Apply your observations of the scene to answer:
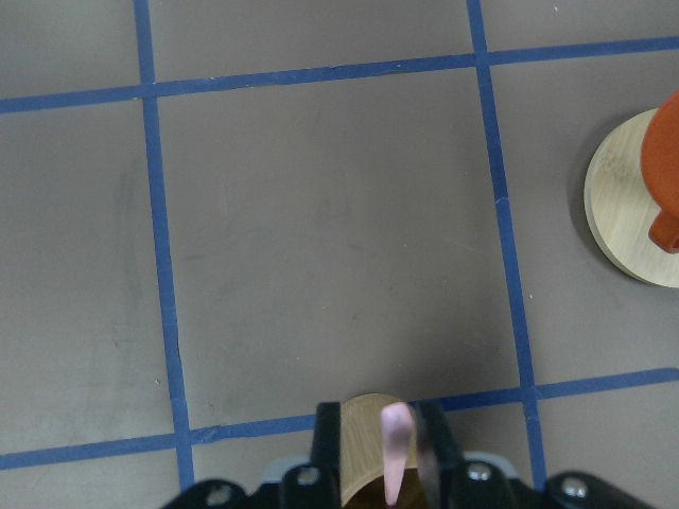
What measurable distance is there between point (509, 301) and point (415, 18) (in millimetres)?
212

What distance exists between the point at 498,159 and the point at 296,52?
6.34 inches

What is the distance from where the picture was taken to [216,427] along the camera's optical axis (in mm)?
330

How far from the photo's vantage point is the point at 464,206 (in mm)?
346

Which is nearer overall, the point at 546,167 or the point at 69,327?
the point at 69,327

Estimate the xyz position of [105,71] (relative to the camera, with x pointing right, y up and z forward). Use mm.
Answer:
(-164, 127, 341)

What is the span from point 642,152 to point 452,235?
14.0cm

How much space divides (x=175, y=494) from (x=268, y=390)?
3.58 inches

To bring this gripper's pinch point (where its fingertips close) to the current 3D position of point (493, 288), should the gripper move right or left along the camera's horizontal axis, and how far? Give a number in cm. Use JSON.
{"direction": "right", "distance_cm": 9.4}

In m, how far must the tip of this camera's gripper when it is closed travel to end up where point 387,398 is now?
0.173

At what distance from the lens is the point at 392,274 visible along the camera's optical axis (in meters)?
0.341

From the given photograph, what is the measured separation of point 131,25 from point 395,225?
231 millimetres

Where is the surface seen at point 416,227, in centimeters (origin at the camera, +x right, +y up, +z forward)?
(5.2, 1.9, 34.4)

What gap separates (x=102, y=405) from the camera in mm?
327

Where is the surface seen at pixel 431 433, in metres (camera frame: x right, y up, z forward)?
(0.025, -0.050, 0.138)

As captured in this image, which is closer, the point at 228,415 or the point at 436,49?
the point at 228,415

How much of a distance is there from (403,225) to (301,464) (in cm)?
24.4

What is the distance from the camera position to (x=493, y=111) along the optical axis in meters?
0.351

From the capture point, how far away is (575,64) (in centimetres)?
35.6

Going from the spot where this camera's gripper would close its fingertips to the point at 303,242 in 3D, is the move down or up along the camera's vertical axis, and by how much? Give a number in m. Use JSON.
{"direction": "up", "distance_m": 0.066}

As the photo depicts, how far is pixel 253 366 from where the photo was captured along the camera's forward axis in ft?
1.093

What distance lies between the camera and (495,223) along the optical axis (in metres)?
0.346

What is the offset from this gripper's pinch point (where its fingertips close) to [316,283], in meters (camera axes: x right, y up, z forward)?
(-0.029, 0.038, 0.178)

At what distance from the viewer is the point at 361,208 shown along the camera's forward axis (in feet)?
1.125
